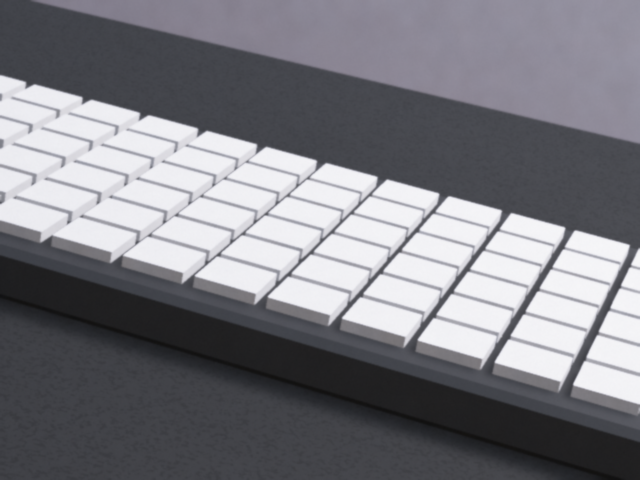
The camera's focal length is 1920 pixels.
Q1. i need the depth for the spot at pixel <213, 359>
A1. about 46.3 cm

Q2. From the camera, how far is the spot at pixel <149, 103>?
A2. about 65.2 cm

Q3. I'm checking: the spot at pixel <542, 458> further than 80 cm from the camera? Yes or no?
A3. no

Q4. At what distance from the camera does the spot at pixel <155, 201> appear?
A4. about 51.2 cm

Q5. Which is the more distant of the spot at pixel <561, 261> and the spot at pixel <349, 117>?
A5. the spot at pixel <349, 117>

Q6. Tell me how far into the scene the spot at pixel <515, 360> sits, measured from the camera.
A6. about 45.5 cm

